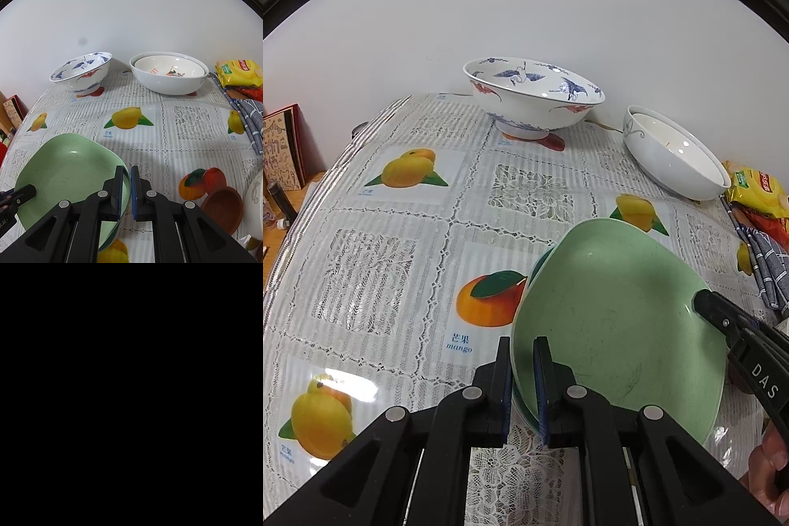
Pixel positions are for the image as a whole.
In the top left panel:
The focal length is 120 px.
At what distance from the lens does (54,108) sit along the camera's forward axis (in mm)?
300

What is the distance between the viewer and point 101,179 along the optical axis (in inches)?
5.47

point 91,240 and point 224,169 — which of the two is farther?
point 224,169

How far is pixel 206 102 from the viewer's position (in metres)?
0.258

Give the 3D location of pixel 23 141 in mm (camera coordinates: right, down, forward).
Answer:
(-283, 22, 237)

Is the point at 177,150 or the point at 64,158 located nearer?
the point at 64,158

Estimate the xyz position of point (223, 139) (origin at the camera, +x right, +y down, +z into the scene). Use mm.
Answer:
(173, 13, 189)

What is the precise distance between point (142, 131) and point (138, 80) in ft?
0.415

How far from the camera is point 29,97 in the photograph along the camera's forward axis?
47.2cm

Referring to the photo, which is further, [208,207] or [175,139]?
[175,139]

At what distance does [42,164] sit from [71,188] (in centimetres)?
6.1

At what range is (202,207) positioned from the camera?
107mm

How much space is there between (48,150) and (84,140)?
0.062 m

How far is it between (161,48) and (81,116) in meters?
0.314

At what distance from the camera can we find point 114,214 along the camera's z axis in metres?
0.060

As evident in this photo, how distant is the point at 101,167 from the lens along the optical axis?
0.148m

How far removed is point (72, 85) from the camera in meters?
0.254
